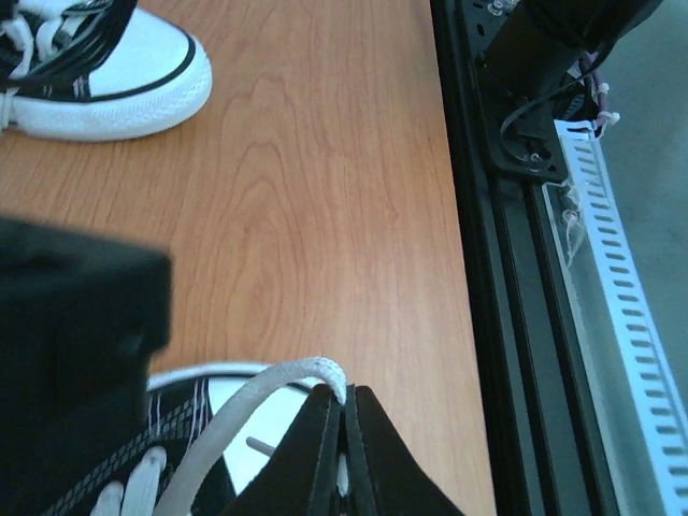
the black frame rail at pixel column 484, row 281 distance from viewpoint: 0.279 meters.
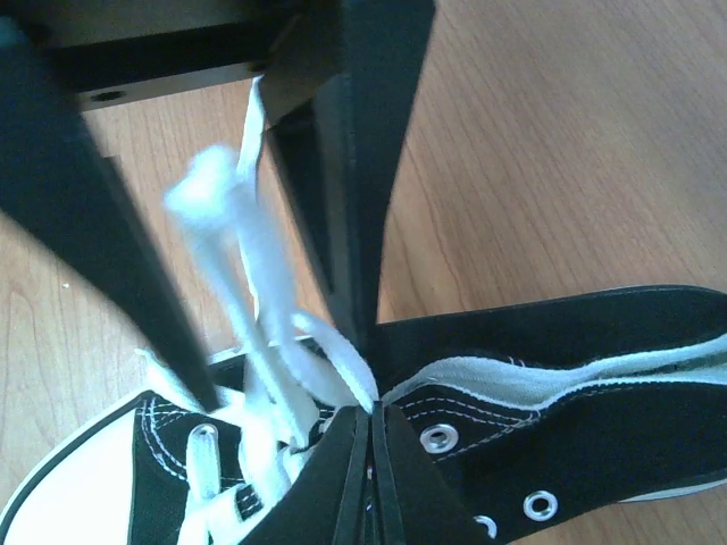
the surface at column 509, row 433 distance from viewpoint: 0.119 meters.
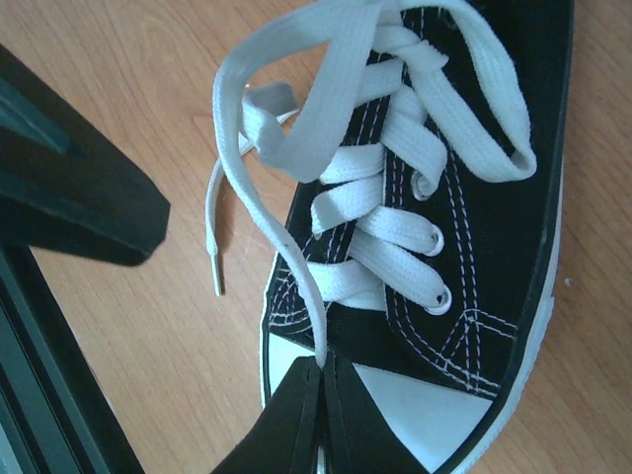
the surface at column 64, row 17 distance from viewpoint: 0.205 meters.
